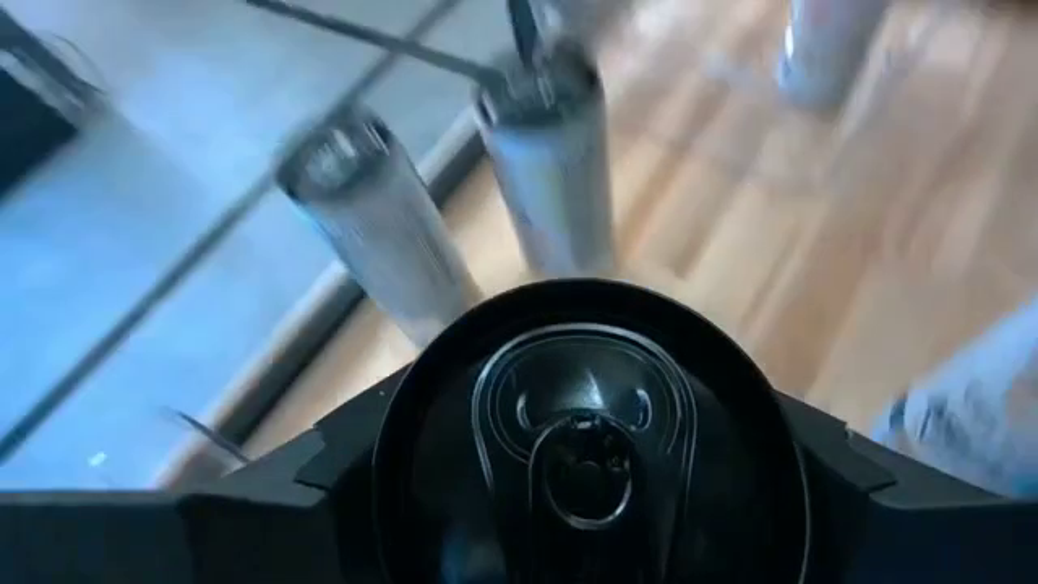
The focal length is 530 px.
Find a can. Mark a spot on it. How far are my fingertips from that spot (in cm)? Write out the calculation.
Where the fingertips would meet: pixel (571, 388), depth ≈ 11.0 cm
Can: pixel (347, 176), depth ≈ 21.9 cm
Forward = object depth - fingertip depth = 21.9 - 11.0 = 10.9 cm
Right of the fingertips ≈ -8.3 cm
Down from the fingertips ≈ -6.9 cm
Total distance = √(forward² + right² + down²) = √(10.9² + (-8.3)² + (-6.9)²) = 15.3 cm
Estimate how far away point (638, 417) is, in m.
0.075
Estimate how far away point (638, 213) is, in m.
0.367
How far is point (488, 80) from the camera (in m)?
0.227
